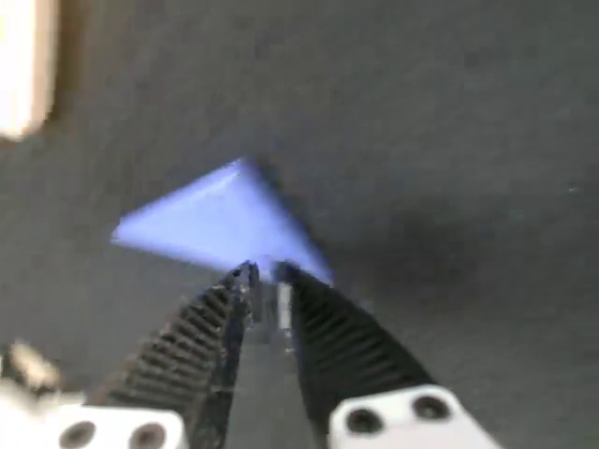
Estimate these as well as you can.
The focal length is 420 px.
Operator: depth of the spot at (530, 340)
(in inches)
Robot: Looks like 5.2 in.
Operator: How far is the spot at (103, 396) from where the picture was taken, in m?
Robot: The camera is 0.082 m from the spot at (103, 396).
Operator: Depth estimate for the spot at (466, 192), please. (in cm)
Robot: Approximately 11.1 cm.
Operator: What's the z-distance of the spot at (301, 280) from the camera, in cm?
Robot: 12.2 cm, roughly.
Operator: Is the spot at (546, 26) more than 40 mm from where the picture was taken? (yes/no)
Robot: yes
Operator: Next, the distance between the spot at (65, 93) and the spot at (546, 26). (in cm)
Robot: My estimate is 11.9 cm.
